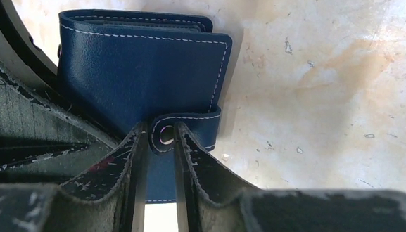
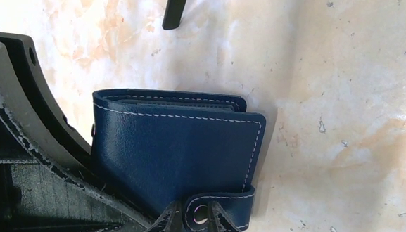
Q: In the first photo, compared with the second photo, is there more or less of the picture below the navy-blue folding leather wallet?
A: more
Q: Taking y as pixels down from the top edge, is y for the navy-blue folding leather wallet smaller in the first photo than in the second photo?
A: yes
